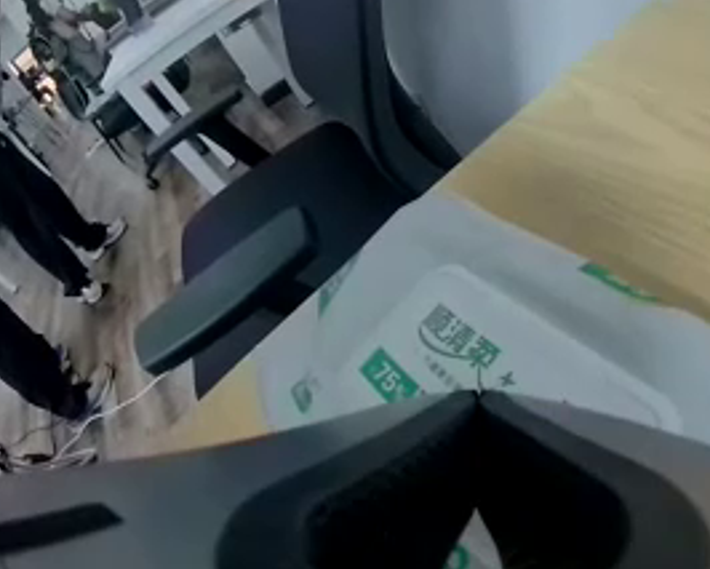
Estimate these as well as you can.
**what is distance of the pack at pixel <484, 327> to the camera
Give it in centimeters. A rough figure will do. Number only.**
12

**Quick check: how far is the spot at pixel <479, 377> from the spot at pixel <220, 180>? Give it in centimeters. A rough figure will do. Number only.**
134

